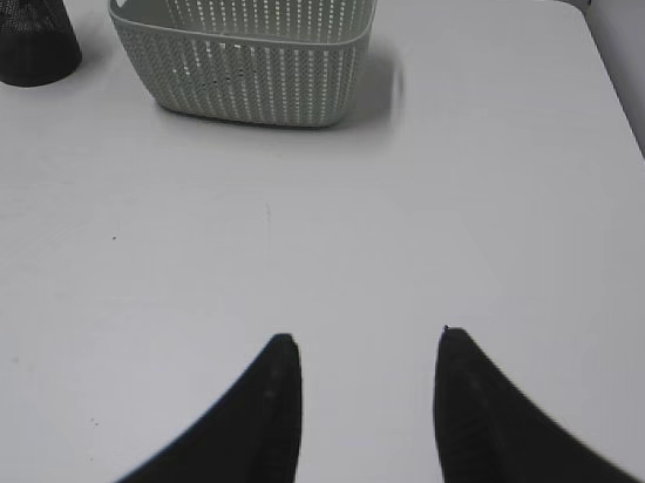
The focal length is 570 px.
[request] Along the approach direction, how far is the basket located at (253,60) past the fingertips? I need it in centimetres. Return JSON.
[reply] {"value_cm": 36.5}
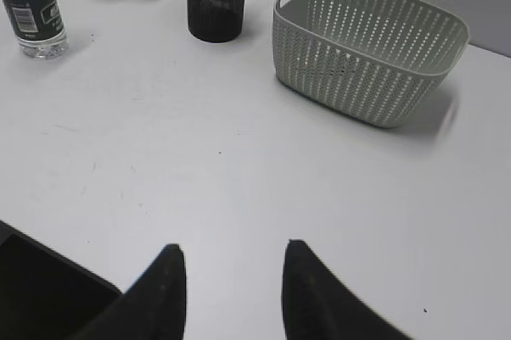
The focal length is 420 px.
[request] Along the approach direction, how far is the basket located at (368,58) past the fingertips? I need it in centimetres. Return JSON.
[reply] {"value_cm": 33.6}
